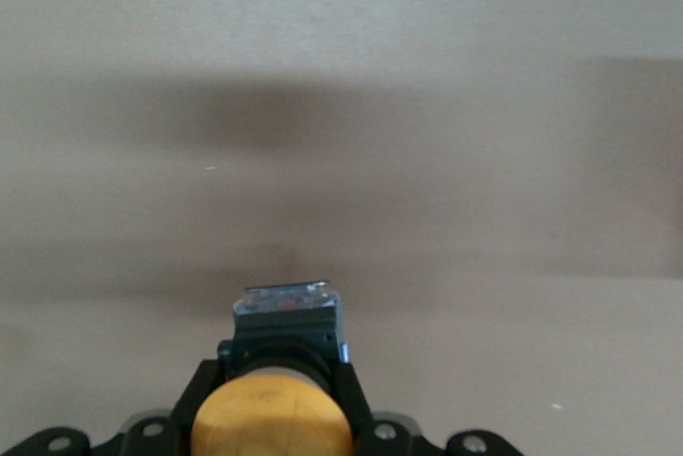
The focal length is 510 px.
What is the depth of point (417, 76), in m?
0.232
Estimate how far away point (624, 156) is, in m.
0.249
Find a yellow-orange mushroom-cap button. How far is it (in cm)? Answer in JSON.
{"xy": [272, 435], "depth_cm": 11.4}
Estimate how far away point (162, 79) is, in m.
0.226
